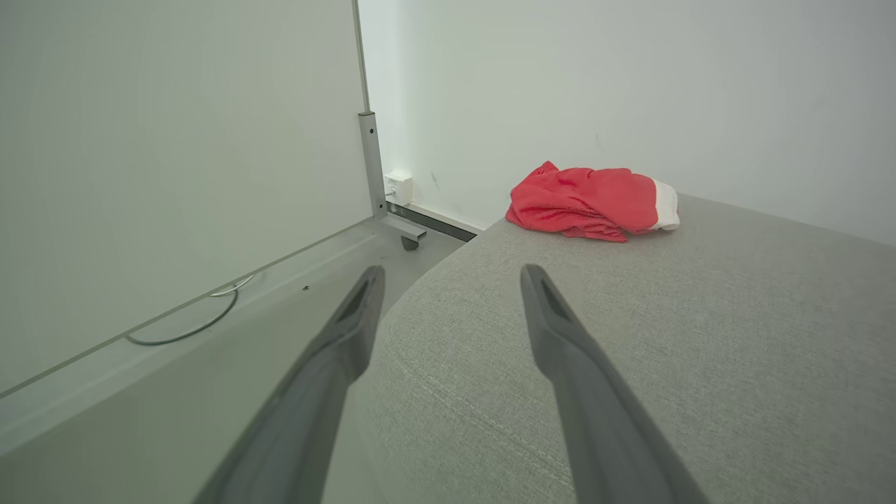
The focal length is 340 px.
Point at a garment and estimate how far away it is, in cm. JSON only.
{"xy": [577, 201], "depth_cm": 37.8}
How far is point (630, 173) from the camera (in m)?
0.403
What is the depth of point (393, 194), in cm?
110.8
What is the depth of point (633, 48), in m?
0.602
